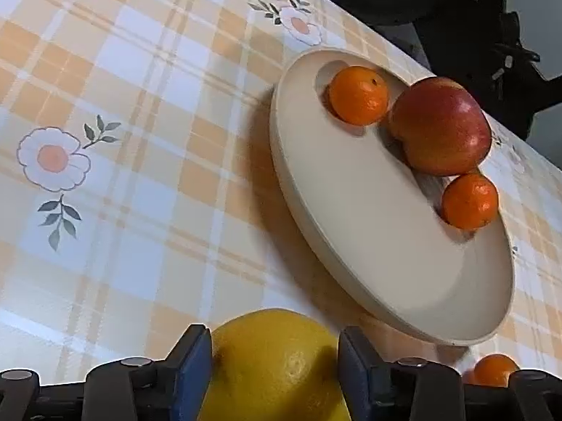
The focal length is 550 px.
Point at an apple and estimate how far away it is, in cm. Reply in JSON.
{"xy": [442, 130], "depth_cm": 32.5}
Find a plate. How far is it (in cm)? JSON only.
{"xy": [426, 277], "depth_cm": 31.2}
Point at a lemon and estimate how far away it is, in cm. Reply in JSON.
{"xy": [273, 405], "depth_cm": 14.6}
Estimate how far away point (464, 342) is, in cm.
26.1
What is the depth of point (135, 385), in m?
0.106
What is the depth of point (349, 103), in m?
0.325
